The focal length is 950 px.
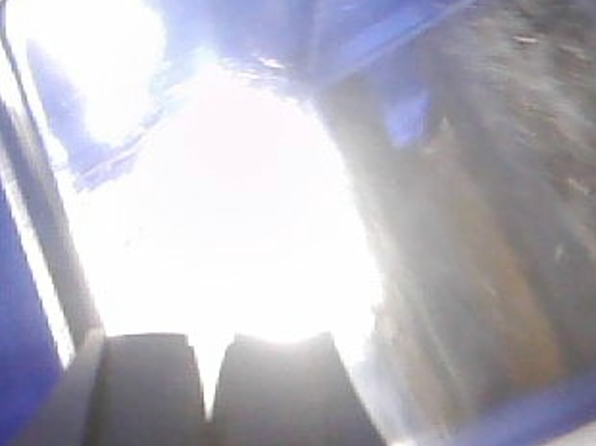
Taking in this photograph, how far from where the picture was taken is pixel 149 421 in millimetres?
103

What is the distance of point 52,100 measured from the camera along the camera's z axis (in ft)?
1.04

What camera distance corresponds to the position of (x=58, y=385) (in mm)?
108

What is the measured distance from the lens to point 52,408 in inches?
4.06

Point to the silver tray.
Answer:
(523, 143)

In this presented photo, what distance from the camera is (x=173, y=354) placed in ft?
0.38

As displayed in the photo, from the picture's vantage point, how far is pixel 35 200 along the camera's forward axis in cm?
27.5

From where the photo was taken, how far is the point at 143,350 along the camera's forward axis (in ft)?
0.38

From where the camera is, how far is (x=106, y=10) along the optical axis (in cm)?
31.0
